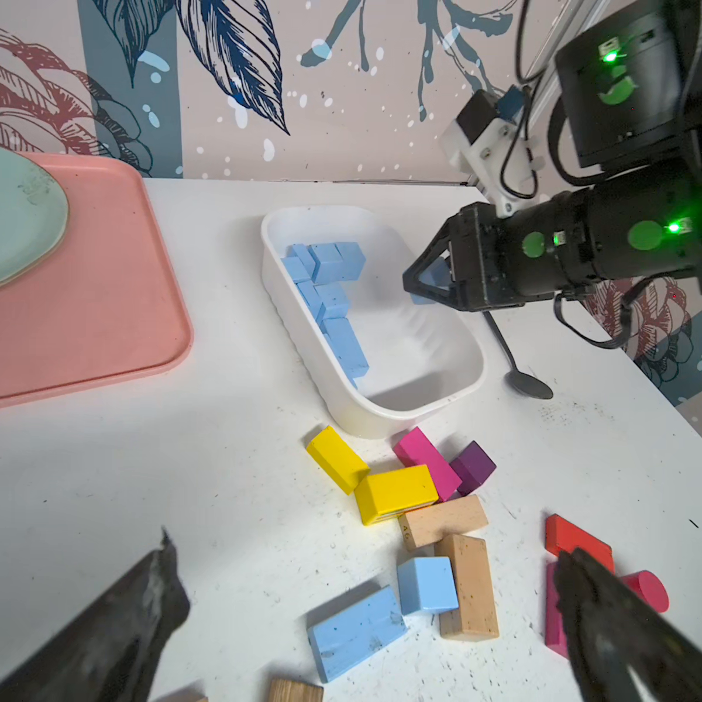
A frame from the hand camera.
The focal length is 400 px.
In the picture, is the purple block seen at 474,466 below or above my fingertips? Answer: In the picture, the purple block seen at 474,466 is above the fingertips.
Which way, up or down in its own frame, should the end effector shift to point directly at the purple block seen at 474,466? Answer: It's down.
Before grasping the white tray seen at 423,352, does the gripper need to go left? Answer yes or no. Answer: No.
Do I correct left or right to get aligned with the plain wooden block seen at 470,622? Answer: I'd say right.
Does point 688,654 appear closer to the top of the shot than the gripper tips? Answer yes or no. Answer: No.
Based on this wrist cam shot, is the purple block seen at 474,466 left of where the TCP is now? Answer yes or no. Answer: No.
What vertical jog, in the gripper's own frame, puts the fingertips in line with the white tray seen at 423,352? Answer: It's 12.1 cm down.
